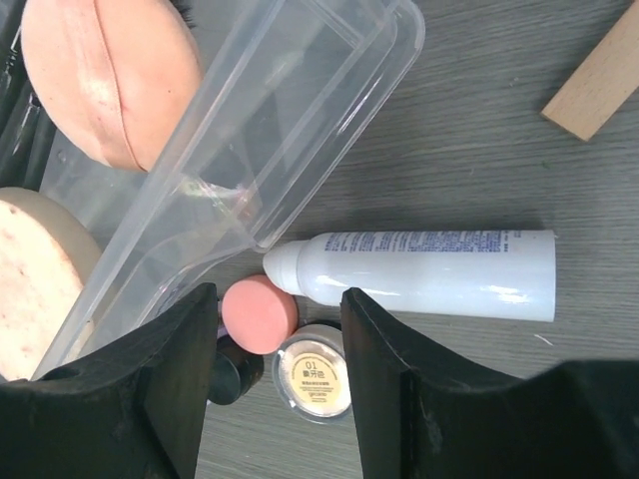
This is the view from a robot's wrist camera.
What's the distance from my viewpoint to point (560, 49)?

21.3 centimetres, roughly.

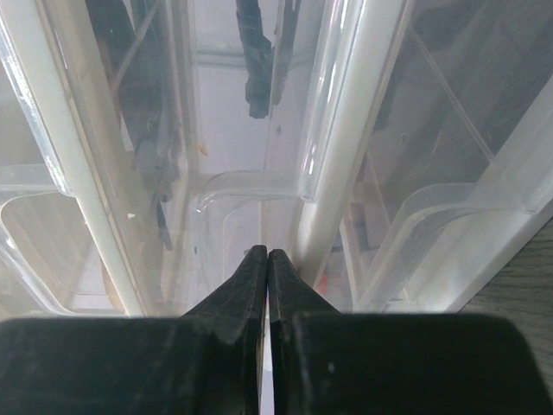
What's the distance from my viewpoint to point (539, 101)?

11.4 centimetres, roughly.

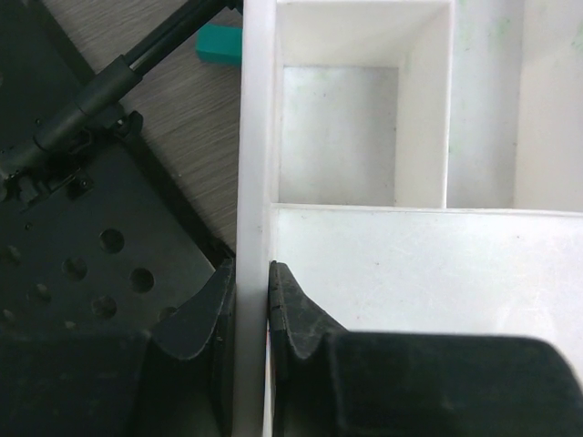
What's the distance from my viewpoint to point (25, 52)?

31.4 centimetres, roughly.

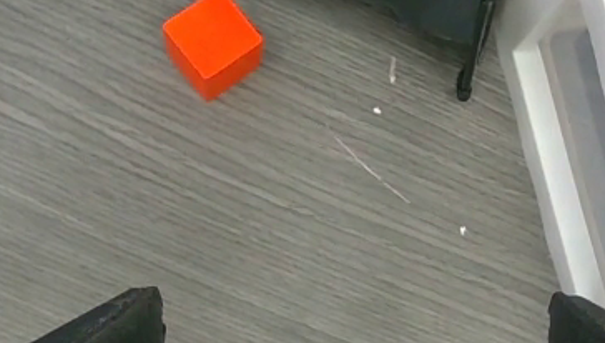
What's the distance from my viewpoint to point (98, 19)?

27.1 centimetres, roughly.

